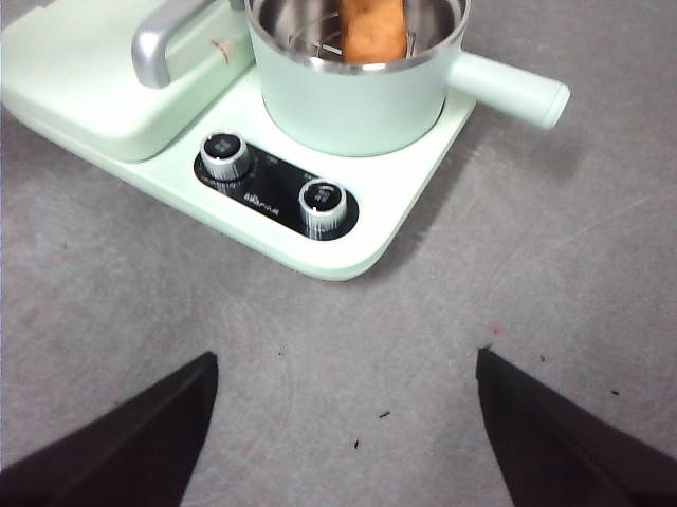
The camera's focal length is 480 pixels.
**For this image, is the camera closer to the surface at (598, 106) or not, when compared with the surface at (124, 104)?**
No.

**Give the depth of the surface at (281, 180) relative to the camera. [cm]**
35.6 centimetres.

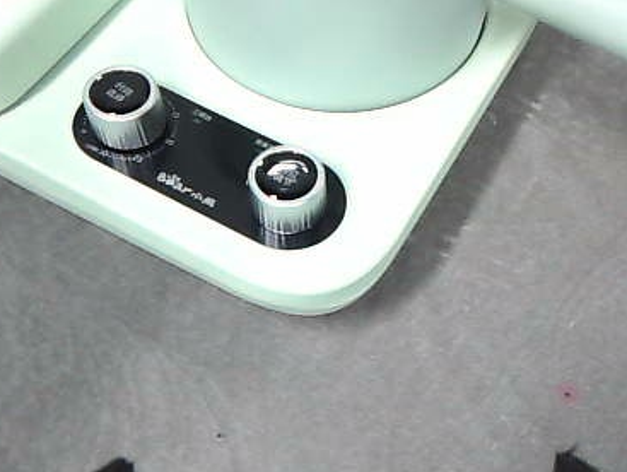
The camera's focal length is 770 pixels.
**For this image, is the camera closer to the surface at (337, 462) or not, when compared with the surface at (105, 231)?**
Yes.

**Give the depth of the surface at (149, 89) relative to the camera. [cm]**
35.0 centimetres.

